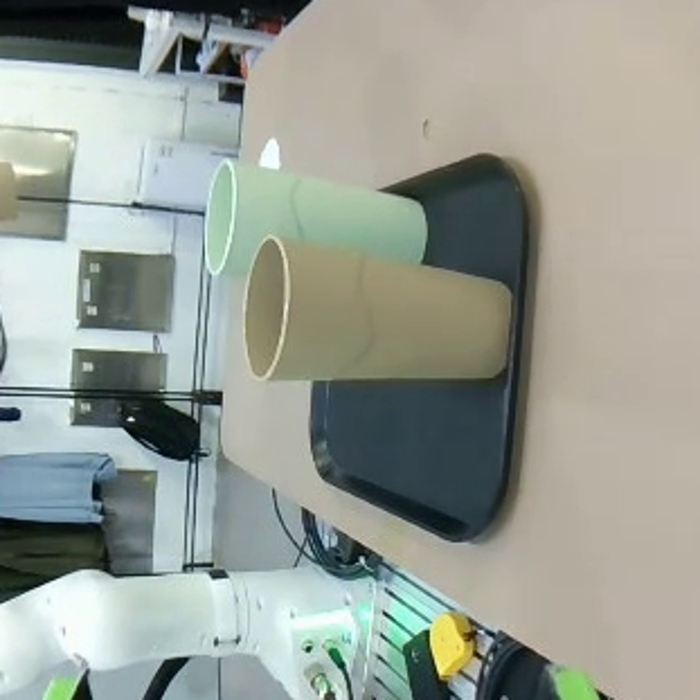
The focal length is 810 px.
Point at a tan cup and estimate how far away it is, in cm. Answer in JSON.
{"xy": [329, 313], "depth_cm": 44.0}
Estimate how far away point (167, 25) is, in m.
2.791
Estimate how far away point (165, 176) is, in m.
3.853
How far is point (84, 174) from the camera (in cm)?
391.9
